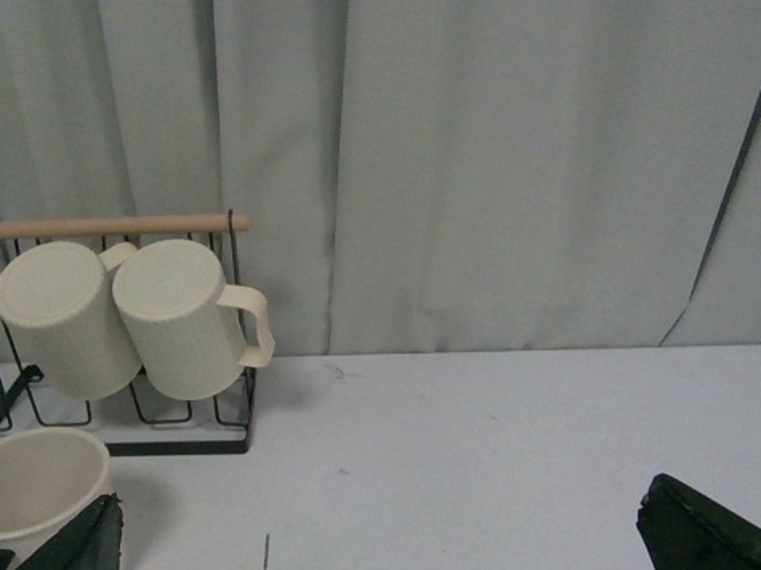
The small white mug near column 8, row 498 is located 370 millimeters from the end effector's fingertips.
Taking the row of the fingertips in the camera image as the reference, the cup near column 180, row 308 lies above it.
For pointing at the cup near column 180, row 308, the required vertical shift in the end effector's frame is down.
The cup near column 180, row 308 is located 332 millimeters from the end effector's fingertips.
